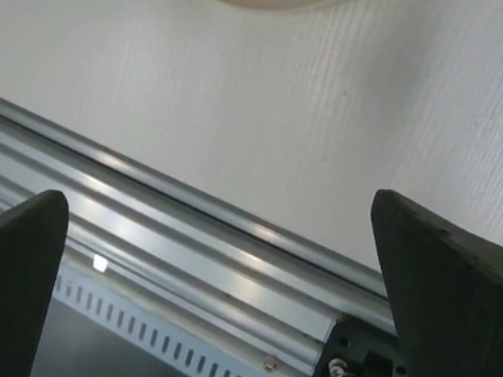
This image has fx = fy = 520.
Input: Need the left-right offset of the metal rail seen at [205, 229] wrt the fingertips.
Output: Left: 1.5 cm
Input: Tool tip moves 20 cm along its heading. Still short of the metal rail seen at [205, 229] afterwards?
a: No
b: Yes
Output: a
